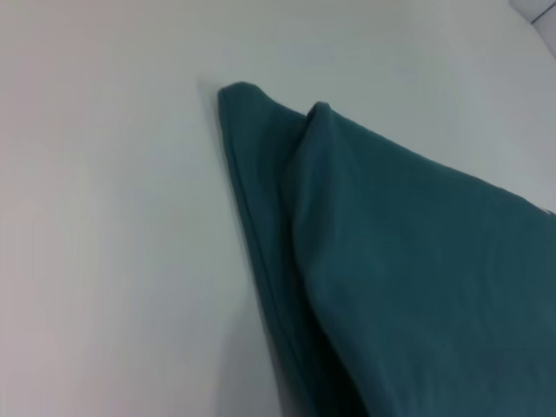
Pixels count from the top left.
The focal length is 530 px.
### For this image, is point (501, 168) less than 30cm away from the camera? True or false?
False

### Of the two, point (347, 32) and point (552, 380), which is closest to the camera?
Point (552, 380)

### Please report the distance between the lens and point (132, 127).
About 23.7cm

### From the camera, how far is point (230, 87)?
About 28.9cm

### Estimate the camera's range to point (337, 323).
About 24.2cm

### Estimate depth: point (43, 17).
About 24.0cm

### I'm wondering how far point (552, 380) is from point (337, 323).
About 19.1cm

